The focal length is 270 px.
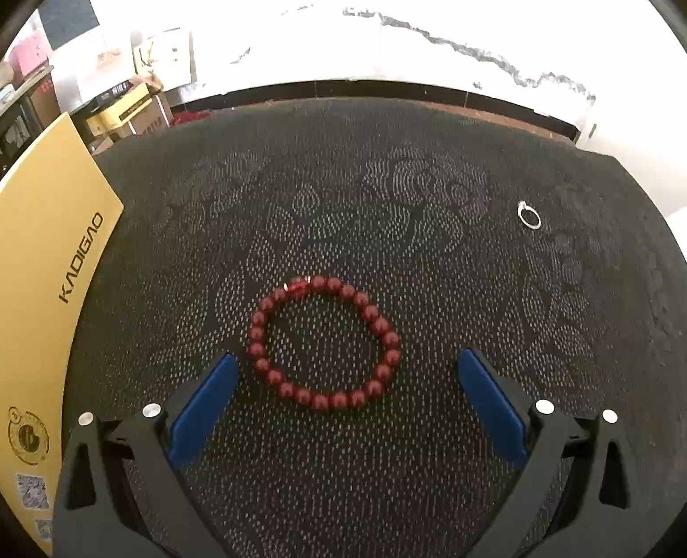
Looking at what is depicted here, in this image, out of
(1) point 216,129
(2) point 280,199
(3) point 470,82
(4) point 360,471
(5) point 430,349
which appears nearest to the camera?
(4) point 360,471

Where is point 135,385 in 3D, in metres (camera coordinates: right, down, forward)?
(-0.110, 0.057, 0.103)

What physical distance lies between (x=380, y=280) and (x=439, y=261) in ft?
0.111

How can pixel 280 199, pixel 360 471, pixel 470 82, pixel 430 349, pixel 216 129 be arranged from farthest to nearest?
pixel 470 82, pixel 216 129, pixel 280 199, pixel 430 349, pixel 360 471

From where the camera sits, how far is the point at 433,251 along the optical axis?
13.9 cm

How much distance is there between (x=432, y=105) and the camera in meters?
1.128

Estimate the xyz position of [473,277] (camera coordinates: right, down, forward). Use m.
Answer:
(0.068, 0.000, 0.131)

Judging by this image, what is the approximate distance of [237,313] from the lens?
0.124 metres

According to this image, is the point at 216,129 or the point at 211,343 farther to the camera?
the point at 216,129

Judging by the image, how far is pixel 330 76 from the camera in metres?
1.070

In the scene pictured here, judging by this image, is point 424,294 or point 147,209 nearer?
point 424,294

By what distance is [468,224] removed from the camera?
0.488 feet

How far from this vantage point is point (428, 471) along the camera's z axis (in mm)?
86

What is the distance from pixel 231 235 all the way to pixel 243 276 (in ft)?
0.104

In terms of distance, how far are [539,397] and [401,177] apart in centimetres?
15.6

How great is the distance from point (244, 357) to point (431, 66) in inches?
56.97

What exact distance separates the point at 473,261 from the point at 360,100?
21.0cm

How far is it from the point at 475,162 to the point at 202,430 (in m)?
0.235

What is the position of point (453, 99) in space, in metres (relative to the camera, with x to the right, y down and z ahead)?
(0.570, -0.930, 1.092)

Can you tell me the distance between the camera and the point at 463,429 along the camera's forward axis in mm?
94

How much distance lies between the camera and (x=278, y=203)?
6.31 inches

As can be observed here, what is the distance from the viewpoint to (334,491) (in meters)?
0.084

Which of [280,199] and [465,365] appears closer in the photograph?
[465,365]
